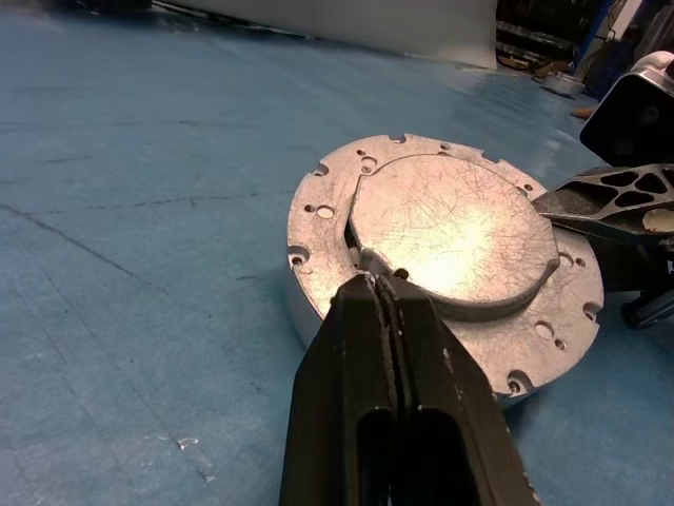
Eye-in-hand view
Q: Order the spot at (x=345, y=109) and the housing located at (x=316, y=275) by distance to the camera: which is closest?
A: The housing located at (x=316, y=275)
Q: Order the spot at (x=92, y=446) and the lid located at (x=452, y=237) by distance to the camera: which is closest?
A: The spot at (x=92, y=446)
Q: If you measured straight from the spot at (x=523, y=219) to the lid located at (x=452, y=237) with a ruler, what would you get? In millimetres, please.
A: Roughly 28 millimetres
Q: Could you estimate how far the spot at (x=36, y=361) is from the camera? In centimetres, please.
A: Roughly 10.2 centimetres
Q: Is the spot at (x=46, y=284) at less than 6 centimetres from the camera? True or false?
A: False
